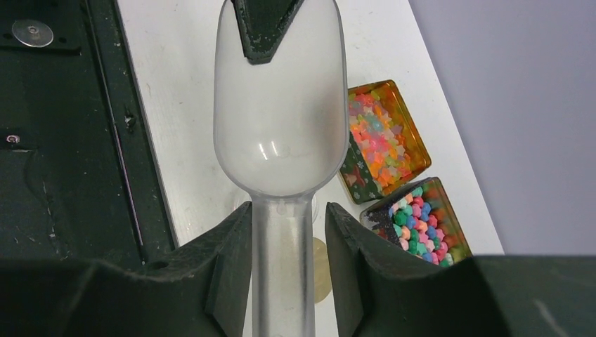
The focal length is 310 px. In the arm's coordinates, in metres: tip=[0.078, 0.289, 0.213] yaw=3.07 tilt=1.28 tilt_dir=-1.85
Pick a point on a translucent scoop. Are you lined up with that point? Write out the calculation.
Translucent scoop: pixel (280, 117)
Where the gripper would land if lowered vertically: (178, 243)
Error right in the picture ≈ -0.023 m (measured parallel to the ground, though from here the point appears right of the landing spot)
Error up in the picture ≈ 0.028 m
Picture right, in the arm's axes = (cos(yaw), sin(yaw)) = (cos(3.07), sin(3.07)) = (-0.997, 0.072)
Picture up, in the arm's axes = (-sin(yaw), cos(yaw)) = (-0.072, -0.997)
Move = error right · picture right + error up · picture up = -0.023 · (-0.997, 0.072) + 0.028 · (-0.072, -0.997) = (0.021, -0.030) m
New position = tip + move = (0.078, 0.289) + (0.021, -0.030) = (0.099, 0.259) m
Length of the move = √(0.021² + (-0.030)²) = 0.037 m
Lined up (within 0.02 m)? 0.037 ≥ 0.02, so no
